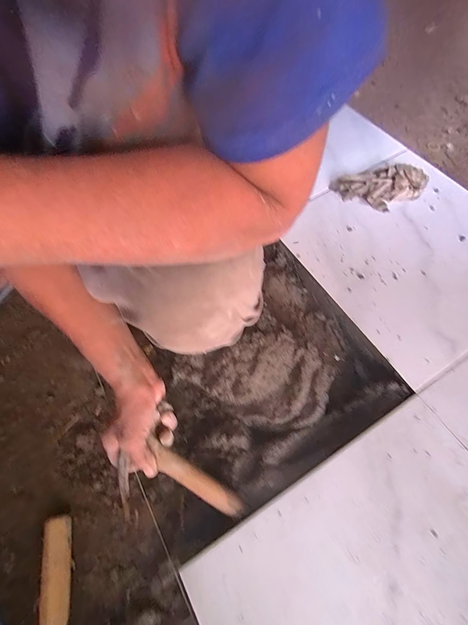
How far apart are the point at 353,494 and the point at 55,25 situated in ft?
1.64

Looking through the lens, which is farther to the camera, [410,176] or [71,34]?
[410,176]

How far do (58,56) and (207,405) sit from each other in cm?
43.5

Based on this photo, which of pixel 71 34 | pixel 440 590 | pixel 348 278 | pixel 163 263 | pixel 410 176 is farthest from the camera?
pixel 410 176

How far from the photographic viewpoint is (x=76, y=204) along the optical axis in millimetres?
148

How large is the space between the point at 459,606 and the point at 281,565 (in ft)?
0.66

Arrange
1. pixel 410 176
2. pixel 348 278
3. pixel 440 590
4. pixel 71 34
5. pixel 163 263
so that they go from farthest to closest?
pixel 410 176, pixel 348 278, pixel 440 590, pixel 163 263, pixel 71 34

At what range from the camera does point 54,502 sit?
17.18 inches

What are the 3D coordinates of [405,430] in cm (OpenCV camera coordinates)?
(24.2, 16.6, 39.5)

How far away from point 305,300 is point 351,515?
335 millimetres

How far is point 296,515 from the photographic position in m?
0.36

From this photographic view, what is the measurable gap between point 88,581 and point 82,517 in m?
0.08

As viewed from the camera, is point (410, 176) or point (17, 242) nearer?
point (17, 242)

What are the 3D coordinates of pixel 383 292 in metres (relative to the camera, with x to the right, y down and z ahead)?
(0.263, -0.035, 0.494)

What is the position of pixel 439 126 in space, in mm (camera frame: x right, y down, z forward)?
(538, -485, 734)

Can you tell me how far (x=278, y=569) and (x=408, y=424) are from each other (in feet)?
0.83

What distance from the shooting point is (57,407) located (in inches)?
19.82

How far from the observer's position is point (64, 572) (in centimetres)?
36.9

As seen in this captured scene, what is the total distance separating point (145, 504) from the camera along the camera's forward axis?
421mm

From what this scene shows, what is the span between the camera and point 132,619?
1.195ft

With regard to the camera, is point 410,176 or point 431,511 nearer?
point 431,511

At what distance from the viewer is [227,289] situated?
226 millimetres

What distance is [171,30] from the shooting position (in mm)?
145
